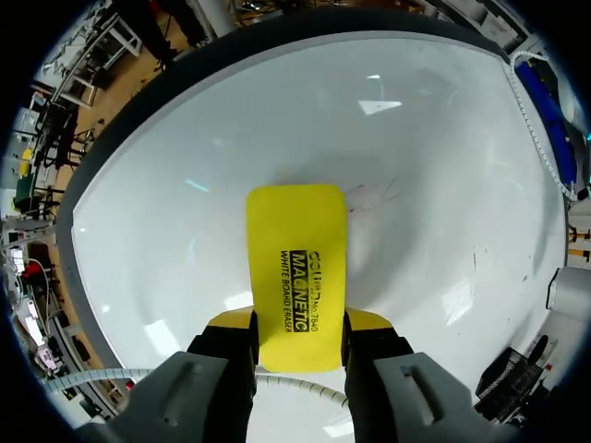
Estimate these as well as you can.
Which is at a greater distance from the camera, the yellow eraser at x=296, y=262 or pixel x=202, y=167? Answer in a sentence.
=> Pixel x=202, y=167 is further away.
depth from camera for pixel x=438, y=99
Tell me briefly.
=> Roughly 0.112 m.
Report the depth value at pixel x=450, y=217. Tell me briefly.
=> Somewhere near 0.115 m.
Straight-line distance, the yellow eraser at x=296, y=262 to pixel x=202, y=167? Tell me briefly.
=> About 0.098 m apart.
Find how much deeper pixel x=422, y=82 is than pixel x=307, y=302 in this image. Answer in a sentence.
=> It's 0.025 m deeper.
